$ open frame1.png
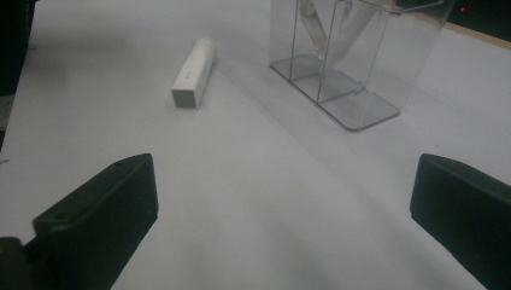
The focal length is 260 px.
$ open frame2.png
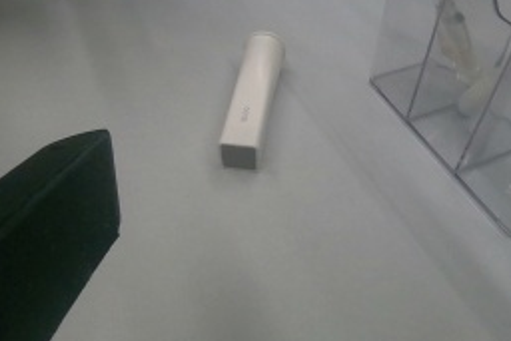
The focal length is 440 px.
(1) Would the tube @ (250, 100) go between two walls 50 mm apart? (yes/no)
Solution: Yes
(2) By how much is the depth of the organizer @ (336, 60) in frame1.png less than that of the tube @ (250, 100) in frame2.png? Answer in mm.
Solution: 42
